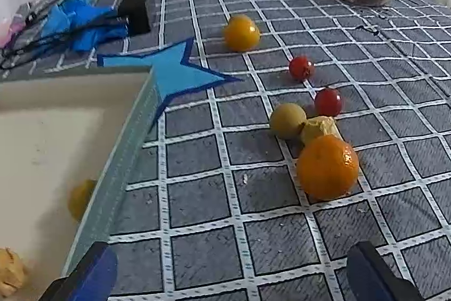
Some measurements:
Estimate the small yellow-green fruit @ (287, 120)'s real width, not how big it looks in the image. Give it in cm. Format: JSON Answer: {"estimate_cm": 2.4}
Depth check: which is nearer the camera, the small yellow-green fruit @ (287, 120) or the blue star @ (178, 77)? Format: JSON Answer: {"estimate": "small yellow-green fruit"}
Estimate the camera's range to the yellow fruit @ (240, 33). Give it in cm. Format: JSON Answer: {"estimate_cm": 30.8}
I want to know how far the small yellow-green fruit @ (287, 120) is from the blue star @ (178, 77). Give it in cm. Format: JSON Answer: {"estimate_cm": 12.5}
